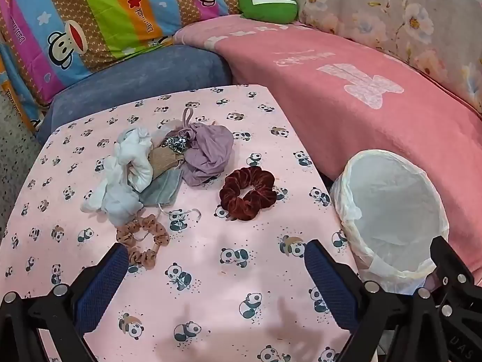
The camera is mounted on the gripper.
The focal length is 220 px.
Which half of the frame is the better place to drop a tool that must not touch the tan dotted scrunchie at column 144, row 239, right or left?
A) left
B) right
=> B
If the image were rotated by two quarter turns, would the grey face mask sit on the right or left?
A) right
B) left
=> A
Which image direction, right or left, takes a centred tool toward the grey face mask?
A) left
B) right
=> A
